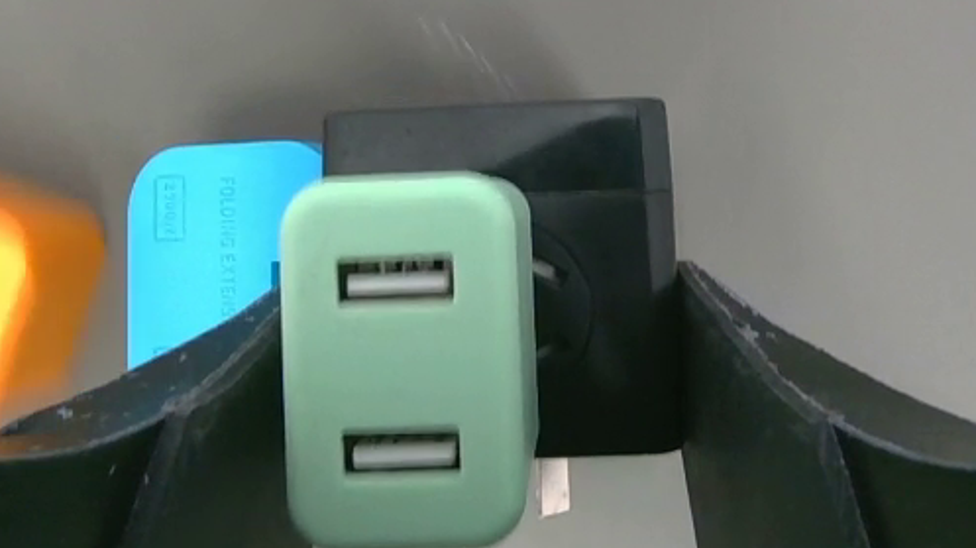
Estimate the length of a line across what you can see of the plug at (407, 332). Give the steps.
True size ≈ 4.3 cm
Edges: (403, 177), (414, 546)
Size in pixels = √((414 − 403)² + (546 − 177)²) = 369 px
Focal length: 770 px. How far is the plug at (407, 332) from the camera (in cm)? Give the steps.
Depth = focal length × true size ÷ size in pixels = 770 × 4.3 ÷ 369 = 9.0 cm
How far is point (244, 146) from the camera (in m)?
0.165
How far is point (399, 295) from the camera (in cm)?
9.1
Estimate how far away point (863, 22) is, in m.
0.196
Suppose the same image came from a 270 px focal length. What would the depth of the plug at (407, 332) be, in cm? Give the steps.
Depth = focal length × true size ÷ size in pixels = 270 × 4.3 ÷ 369 = 3.1 cm
